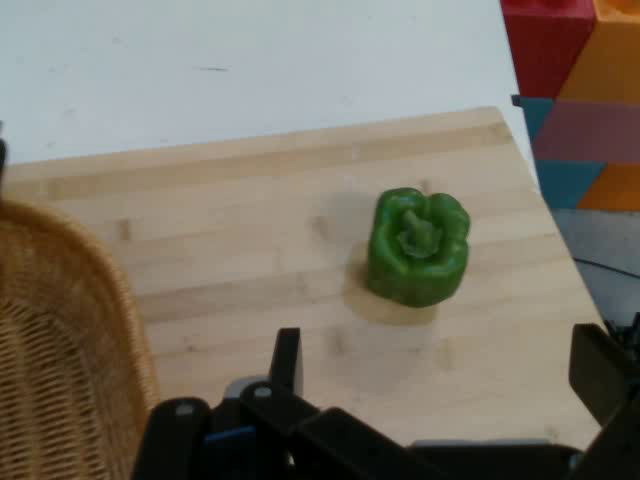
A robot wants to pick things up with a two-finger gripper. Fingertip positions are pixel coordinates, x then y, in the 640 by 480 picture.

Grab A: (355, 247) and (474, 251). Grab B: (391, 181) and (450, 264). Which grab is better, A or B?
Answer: A

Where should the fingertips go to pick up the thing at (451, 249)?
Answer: [[350, 243], [480, 252]]

